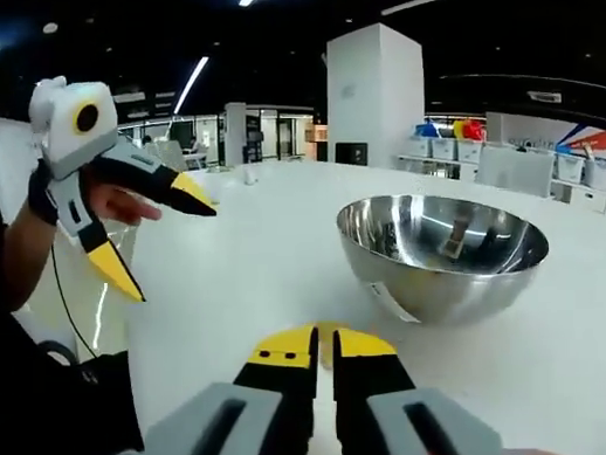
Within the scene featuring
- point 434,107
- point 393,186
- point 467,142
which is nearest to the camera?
point 393,186

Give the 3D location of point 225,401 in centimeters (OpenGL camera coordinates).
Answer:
(-2.2, -4.7, -5.2)

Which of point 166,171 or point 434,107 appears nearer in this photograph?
point 166,171

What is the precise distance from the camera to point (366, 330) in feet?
0.664

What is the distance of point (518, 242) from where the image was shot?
16.5 centimetres

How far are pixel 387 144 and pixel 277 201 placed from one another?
2.545 m

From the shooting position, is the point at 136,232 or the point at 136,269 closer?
the point at 136,269

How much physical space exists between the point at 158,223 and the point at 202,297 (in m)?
0.339

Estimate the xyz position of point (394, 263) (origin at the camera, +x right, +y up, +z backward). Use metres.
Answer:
(0.053, -0.022, -0.136)

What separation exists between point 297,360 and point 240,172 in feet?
4.180

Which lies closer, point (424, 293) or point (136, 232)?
point (424, 293)

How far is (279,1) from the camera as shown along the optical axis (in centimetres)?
205.2

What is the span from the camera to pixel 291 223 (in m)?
0.479

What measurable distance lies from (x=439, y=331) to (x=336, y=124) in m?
3.489

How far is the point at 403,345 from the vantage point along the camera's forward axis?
0.178 metres

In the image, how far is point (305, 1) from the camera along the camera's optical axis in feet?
6.765

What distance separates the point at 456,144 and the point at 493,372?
2531 millimetres

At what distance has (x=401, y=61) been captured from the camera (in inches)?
101.85

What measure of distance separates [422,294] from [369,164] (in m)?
3.048

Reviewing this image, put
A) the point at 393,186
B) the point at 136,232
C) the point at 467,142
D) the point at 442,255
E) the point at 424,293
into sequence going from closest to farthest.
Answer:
the point at 424,293, the point at 442,255, the point at 136,232, the point at 393,186, the point at 467,142

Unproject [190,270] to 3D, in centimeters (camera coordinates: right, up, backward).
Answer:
(-15.5, -6.1, -30.9)

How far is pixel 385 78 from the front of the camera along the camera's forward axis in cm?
250.8

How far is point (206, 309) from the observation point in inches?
9.25
